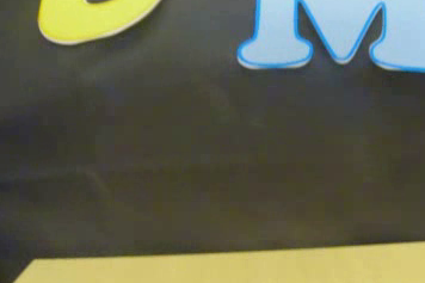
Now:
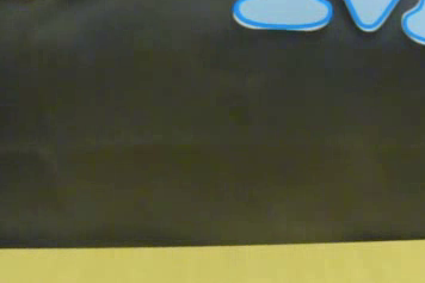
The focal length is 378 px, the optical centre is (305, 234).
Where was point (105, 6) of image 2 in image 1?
[136, 56]
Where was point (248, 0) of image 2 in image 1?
[248, 45]
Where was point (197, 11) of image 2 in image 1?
[209, 54]
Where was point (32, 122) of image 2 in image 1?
[83, 148]
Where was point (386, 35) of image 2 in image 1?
[358, 64]
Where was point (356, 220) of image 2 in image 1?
[353, 222]
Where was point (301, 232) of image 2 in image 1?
[307, 234]
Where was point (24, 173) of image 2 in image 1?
[75, 190]
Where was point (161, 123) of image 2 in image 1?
[187, 147]
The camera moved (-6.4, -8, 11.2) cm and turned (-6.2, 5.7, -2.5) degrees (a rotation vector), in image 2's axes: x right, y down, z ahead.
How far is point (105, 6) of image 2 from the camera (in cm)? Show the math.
Match in image 1: (136, 56)
Lens distortion: too large to triangulate
Estimated depth ≈ 38.5 cm
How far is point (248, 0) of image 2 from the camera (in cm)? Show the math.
Match in image 1: (248, 45)
Lens distortion: too large to triangulate
Estimated depth ≈ 42.4 cm
